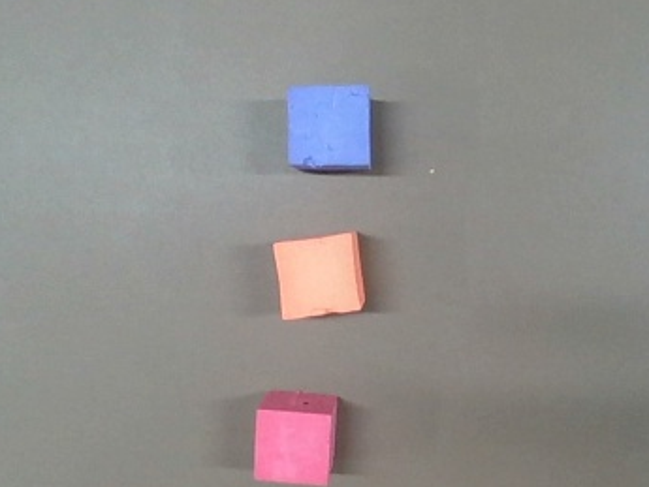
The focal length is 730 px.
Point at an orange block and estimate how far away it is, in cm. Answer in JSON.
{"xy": [320, 279], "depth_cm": 55.8}
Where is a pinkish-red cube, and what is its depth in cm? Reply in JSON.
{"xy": [294, 440], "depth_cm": 57.8}
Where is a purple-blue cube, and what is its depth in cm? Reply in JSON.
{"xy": [332, 128], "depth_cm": 54.6}
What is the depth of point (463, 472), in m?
0.633
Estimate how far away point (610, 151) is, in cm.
59.6
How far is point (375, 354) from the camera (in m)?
0.623
